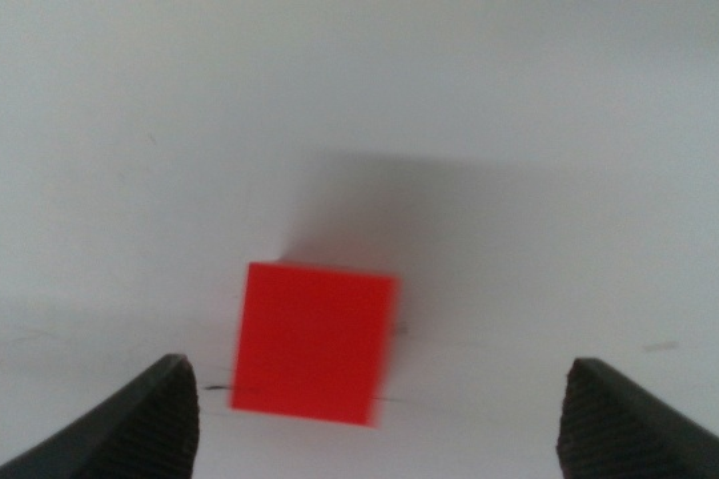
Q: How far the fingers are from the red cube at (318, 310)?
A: 77 mm
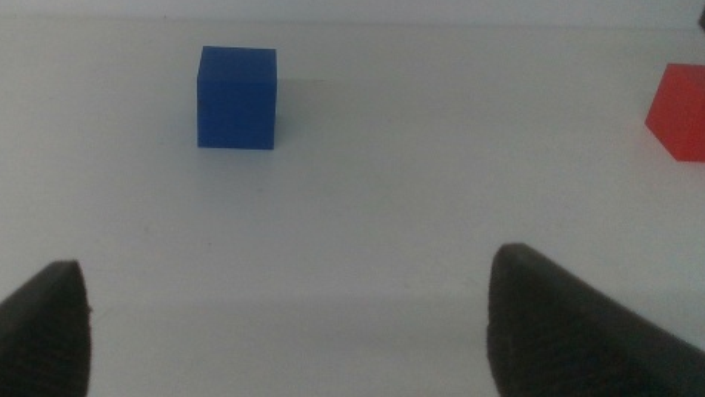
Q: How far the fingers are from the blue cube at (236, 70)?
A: 313 mm
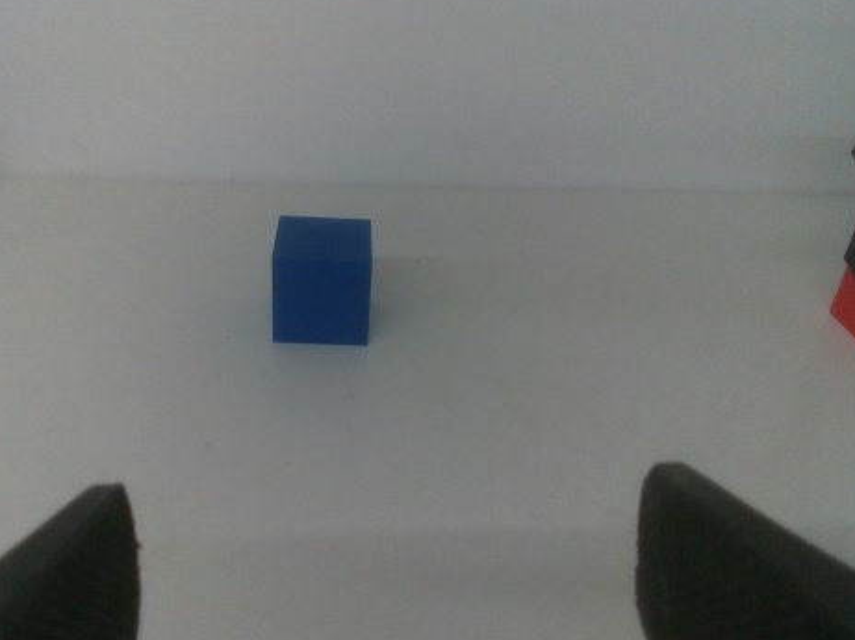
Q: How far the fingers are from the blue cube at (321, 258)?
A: 298 mm
